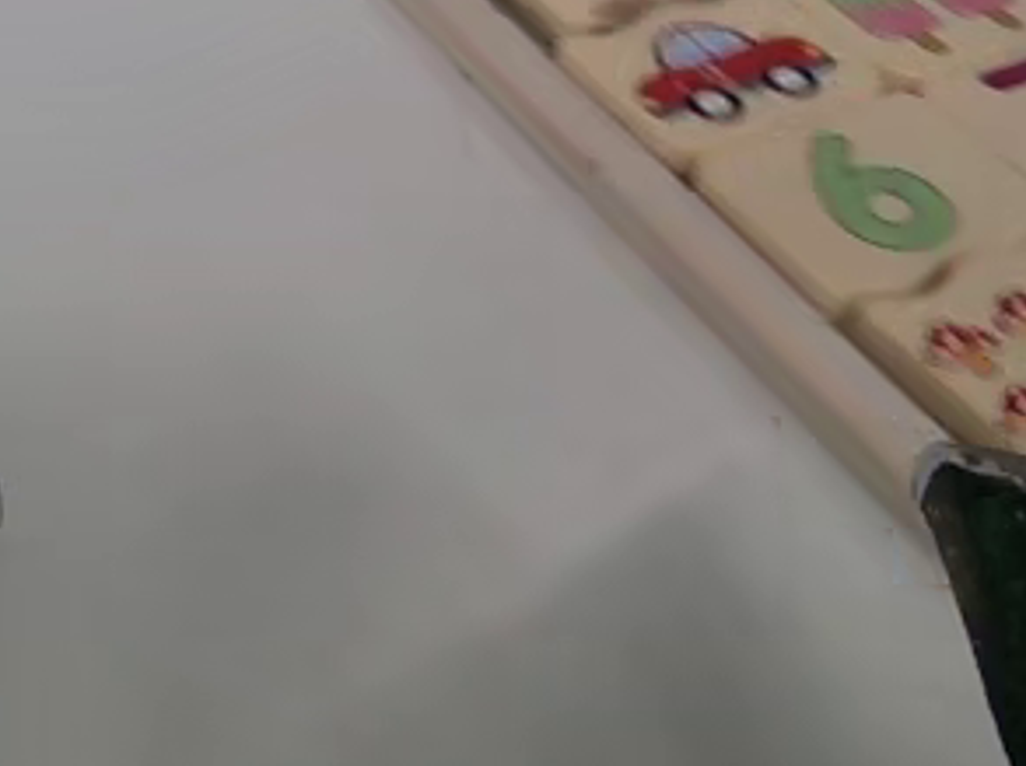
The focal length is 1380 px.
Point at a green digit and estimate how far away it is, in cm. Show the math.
Position in the image: (887, 204)
Opposite edges: (813, 168), (947, 238)
Apparent size = √((947 - 813)² + (238 - 168)²) = 151 px
True size ≈ 1.7 cm
Distance from the camera = focal length × true size / apparent size = 1380 × 1.7 / 151 = 15.5 cm
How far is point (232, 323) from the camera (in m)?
0.148
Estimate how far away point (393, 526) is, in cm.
13.1
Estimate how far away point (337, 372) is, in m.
0.144
